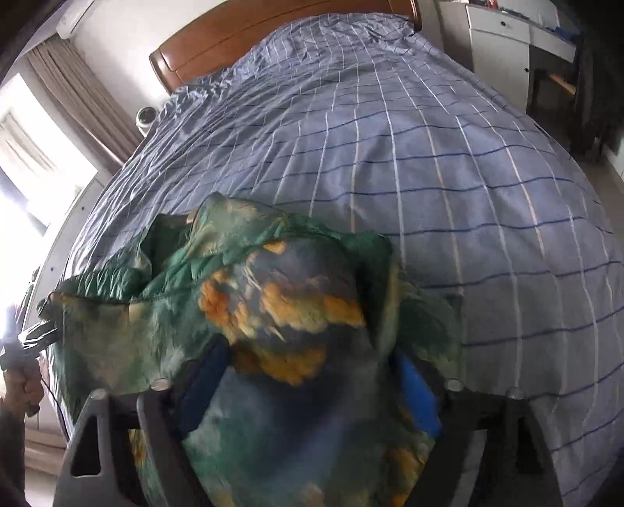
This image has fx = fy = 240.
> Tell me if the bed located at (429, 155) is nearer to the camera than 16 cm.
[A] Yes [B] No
B
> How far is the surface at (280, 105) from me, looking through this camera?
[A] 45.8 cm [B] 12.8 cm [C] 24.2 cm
A
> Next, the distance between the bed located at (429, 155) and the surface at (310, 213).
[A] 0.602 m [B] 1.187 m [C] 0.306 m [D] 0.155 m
D
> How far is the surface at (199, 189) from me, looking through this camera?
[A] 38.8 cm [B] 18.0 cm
A
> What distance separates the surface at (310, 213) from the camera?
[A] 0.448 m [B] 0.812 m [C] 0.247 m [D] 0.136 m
C
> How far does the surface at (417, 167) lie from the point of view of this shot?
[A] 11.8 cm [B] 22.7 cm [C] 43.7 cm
B
